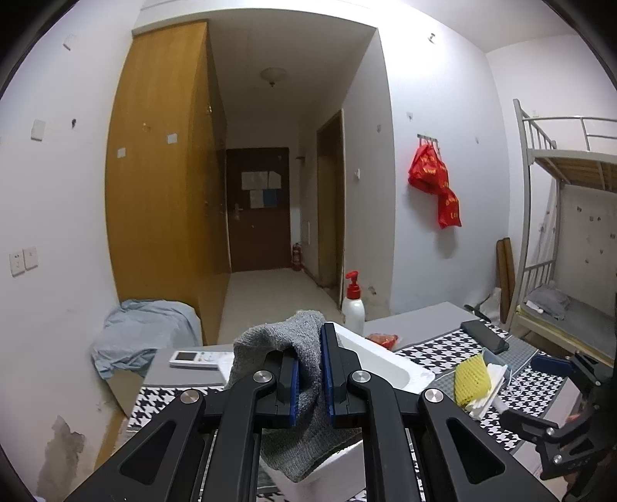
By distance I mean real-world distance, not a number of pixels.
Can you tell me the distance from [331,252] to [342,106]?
1.749 meters

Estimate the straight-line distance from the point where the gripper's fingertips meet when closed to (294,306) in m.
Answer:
2.511

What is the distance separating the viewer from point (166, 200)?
3.791ft

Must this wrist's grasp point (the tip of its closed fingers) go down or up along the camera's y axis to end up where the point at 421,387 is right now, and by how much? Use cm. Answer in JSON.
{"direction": "down", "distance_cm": 8.0}

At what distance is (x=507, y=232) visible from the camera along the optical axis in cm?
186.2

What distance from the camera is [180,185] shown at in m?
1.160

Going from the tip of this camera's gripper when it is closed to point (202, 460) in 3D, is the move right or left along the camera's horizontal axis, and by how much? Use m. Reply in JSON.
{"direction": "left", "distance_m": 0.033}

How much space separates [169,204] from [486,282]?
2.721 meters

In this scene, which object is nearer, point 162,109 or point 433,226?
point 162,109

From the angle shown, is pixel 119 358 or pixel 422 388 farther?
pixel 119 358

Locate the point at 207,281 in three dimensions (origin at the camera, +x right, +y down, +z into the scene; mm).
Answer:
(-821, 102, 1774)

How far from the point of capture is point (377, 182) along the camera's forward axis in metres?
1.602

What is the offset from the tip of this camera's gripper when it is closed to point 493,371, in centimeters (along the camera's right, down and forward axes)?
(35.1, 16.2, 19.4)

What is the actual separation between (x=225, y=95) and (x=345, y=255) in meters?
2.521

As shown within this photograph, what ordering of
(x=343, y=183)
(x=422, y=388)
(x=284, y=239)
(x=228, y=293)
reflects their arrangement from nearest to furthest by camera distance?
(x=422, y=388) < (x=343, y=183) < (x=228, y=293) < (x=284, y=239)

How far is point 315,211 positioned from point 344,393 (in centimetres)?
313.4

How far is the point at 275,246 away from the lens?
156.73 inches

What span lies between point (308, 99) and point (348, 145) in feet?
4.542

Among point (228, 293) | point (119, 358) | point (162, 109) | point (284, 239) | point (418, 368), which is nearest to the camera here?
point (418, 368)

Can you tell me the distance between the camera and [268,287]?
320.3cm

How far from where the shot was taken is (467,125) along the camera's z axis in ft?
4.705

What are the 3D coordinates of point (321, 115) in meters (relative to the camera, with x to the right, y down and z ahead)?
(0.130, -1.892, 2.499)

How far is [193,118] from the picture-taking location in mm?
1161

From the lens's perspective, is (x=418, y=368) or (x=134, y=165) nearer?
(x=418, y=368)

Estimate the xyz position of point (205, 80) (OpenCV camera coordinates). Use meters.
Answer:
(-0.829, -1.487, 1.302)

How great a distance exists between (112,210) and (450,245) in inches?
95.20

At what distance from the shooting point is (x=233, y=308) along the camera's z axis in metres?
2.524
